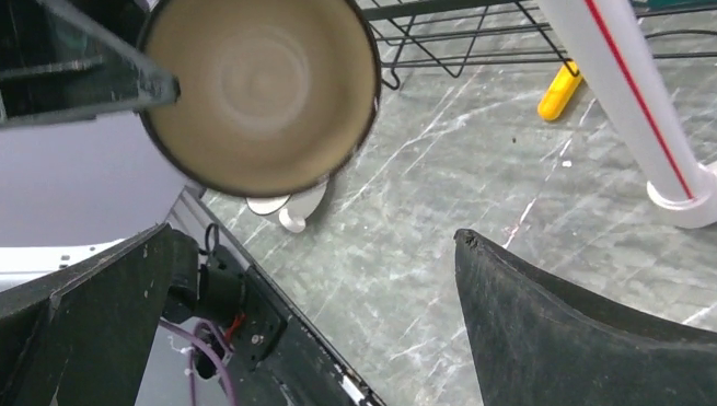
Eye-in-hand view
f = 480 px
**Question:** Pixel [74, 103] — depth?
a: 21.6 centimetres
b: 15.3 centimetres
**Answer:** a

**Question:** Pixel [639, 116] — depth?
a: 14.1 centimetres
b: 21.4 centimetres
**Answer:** b

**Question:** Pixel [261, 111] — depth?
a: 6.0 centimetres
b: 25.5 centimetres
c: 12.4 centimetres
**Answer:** b

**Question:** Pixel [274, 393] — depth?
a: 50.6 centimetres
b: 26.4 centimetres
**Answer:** a

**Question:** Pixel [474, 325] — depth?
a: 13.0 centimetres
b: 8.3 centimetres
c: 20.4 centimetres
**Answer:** a

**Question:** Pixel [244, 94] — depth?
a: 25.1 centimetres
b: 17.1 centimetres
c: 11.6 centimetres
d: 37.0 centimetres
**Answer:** a

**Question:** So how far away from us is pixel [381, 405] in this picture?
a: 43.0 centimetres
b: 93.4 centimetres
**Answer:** a

